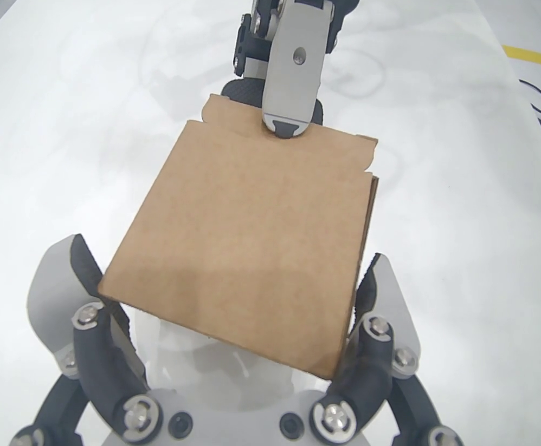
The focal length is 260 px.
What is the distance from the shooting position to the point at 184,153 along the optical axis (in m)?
0.11

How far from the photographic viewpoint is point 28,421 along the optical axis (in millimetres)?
113

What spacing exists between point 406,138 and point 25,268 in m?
0.31

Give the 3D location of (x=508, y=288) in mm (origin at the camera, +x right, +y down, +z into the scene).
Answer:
(166, 45, 186)

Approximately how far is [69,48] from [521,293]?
0.45 m

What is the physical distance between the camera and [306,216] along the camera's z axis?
0.10 metres

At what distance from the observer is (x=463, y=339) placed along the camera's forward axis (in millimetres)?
166

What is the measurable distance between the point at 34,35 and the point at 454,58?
1.490ft

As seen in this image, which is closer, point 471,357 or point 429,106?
point 471,357

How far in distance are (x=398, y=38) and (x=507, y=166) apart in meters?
0.18

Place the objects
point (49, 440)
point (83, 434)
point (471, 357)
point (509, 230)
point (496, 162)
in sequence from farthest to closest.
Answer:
point (496, 162), point (509, 230), point (471, 357), point (83, 434), point (49, 440)

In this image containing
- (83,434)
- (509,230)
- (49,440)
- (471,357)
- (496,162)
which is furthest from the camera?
(496,162)

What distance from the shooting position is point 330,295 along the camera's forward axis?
8.8cm

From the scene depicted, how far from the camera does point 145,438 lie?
0.151 feet

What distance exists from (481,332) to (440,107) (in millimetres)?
200

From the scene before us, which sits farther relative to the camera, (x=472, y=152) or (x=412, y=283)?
(x=472, y=152)

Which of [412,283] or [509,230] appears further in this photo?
[509,230]

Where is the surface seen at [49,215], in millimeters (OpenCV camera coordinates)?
(-158, -6, 166)

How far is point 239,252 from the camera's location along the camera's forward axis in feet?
0.30

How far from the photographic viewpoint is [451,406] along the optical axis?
147 mm

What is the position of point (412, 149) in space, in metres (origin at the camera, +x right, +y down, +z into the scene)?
(0.119, -0.062, 0.232)

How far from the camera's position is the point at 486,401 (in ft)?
0.49

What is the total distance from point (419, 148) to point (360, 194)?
16.1 centimetres
